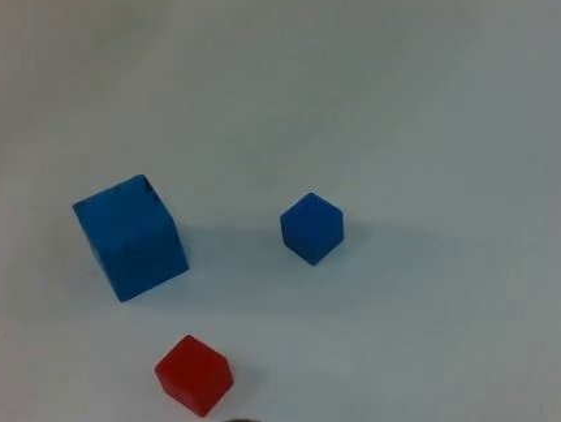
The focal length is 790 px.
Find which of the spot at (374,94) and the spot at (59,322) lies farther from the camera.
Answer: the spot at (374,94)
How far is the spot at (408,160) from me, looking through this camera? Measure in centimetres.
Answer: 56.5 centimetres
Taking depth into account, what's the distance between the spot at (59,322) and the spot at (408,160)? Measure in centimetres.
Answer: 26.1 centimetres
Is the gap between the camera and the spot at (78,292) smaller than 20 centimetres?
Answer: no
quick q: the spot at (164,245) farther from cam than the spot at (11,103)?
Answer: no
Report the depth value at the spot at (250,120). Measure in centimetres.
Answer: 61.4 centimetres
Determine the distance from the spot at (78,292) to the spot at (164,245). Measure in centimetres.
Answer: 7.1 centimetres
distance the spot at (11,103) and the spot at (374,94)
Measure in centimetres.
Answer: 29.4 centimetres
